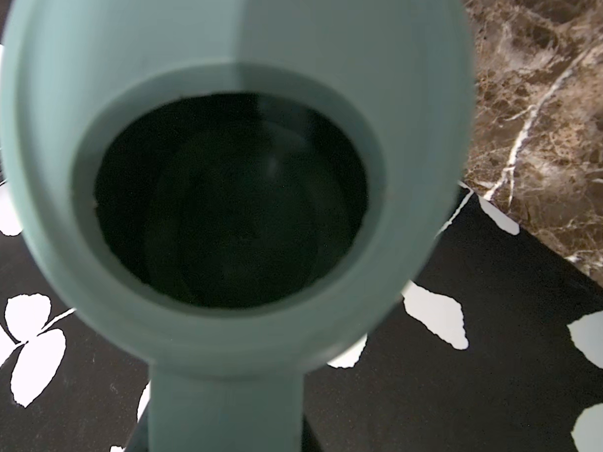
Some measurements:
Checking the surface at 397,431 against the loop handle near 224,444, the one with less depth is the loop handle near 224,444.
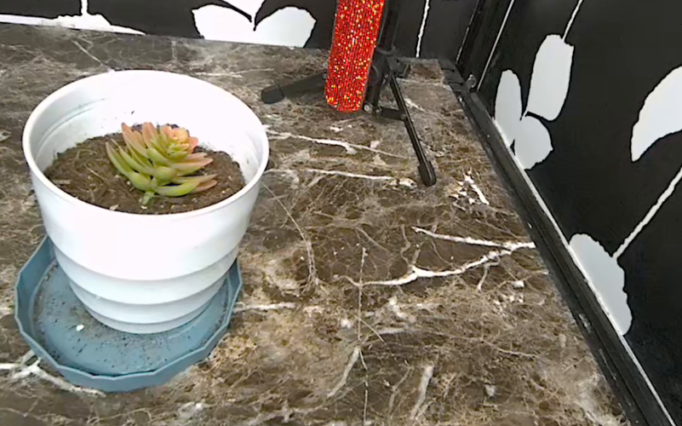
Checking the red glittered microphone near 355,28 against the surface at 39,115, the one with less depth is the surface at 39,115.
